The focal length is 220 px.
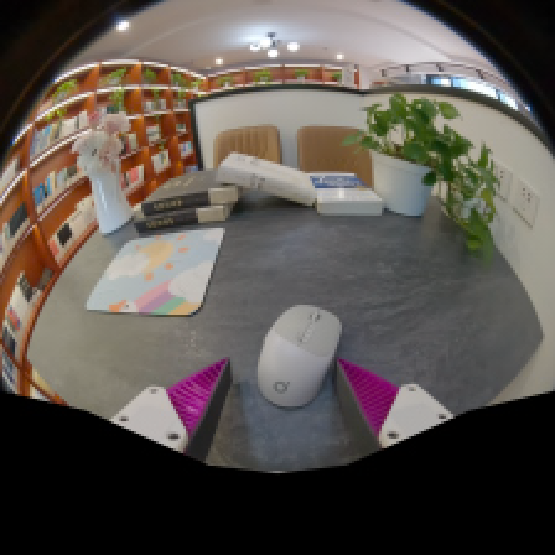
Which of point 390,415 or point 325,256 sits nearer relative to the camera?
point 390,415

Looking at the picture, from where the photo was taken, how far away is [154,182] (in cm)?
207.6

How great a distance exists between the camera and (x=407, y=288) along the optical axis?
0.259m

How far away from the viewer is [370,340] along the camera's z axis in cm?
21.1

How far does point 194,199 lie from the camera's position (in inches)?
16.20

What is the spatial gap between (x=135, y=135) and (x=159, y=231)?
2328 millimetres

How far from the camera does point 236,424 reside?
0.157 m

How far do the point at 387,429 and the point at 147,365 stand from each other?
24.1 cm

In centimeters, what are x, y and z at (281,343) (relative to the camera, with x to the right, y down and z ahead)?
(0.3, 5.6, 17.7)

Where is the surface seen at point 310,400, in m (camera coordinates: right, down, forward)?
(0.029, 0.109, 0.168)

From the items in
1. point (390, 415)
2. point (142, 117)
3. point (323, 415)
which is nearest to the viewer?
point (390, 415)

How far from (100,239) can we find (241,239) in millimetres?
465

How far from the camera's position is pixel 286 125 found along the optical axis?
113.1 cm

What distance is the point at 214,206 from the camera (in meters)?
0.414

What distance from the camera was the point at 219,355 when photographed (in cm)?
21.1

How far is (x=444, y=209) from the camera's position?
0.447 meters

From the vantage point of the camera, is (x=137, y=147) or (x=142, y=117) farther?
(x=137, y=147)

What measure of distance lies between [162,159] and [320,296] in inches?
120.00

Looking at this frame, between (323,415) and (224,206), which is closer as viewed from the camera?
(323,415)

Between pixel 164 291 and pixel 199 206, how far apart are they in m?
0.214

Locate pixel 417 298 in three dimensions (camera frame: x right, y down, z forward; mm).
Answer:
(186, 29, 245)

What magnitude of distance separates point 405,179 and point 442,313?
0.284 metres

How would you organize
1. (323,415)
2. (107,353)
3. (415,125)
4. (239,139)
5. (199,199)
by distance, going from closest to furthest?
(323,415) < (107,353) < (415,125) < (199,199) < (239,139)
